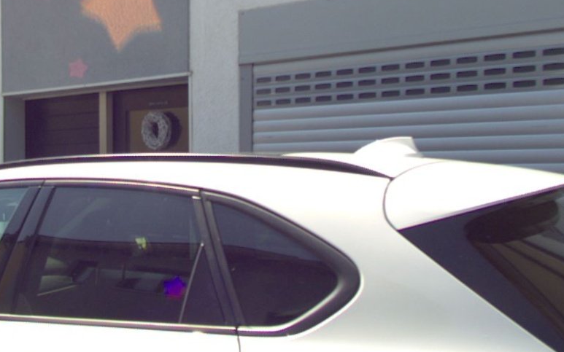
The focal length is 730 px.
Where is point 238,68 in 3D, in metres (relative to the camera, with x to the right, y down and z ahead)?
(-0.30, -0.71, 5.02)

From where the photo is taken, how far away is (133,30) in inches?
213

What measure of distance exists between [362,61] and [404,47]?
27 centimetres

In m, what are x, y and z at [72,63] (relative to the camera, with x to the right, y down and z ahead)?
(-1.70, -0.90, 5.72)

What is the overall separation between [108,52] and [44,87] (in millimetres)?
765

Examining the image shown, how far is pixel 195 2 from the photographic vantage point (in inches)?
203

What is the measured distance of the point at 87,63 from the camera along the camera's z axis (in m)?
5.65

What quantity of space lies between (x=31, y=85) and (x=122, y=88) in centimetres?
87

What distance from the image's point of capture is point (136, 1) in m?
5.42

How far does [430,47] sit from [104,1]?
8.45ft

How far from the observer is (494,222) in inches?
69.2

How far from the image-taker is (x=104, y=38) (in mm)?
5562

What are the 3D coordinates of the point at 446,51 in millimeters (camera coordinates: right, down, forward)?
(886, -686, 4401)

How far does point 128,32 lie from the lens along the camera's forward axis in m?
5.44

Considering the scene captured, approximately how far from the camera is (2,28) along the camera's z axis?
613cm

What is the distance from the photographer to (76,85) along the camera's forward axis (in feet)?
18.9
